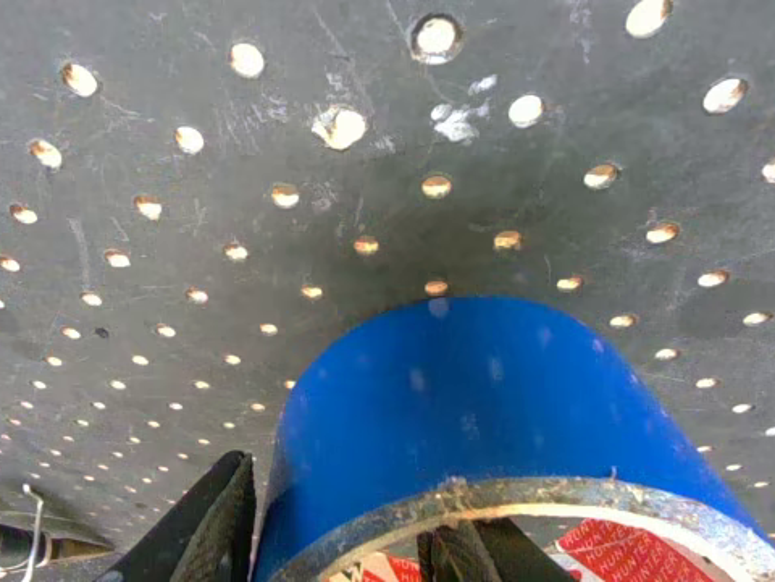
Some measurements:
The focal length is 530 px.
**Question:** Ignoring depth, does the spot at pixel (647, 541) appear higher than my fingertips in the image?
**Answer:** No.

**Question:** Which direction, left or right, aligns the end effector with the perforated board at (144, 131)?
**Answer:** Left.

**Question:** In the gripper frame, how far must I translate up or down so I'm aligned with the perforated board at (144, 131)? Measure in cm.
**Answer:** 5.7 cm up.

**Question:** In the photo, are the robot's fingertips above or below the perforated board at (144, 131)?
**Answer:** Below.

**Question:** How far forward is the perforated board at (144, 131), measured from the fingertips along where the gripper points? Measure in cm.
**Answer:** 1.2 cm.

